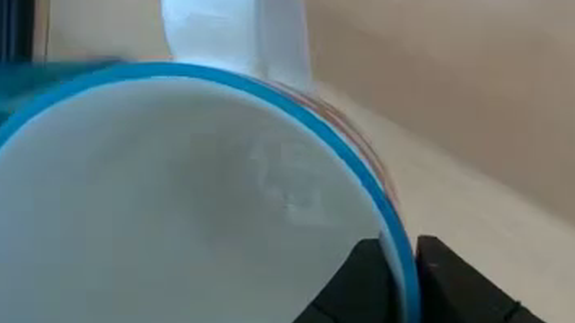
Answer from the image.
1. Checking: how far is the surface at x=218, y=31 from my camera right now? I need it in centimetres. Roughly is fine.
10 cm
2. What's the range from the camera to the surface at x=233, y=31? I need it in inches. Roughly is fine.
4 in
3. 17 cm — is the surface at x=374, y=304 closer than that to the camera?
yes
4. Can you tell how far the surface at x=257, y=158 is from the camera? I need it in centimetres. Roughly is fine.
13 cm
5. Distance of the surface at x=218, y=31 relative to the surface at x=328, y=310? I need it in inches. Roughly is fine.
2 in
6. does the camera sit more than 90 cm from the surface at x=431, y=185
no
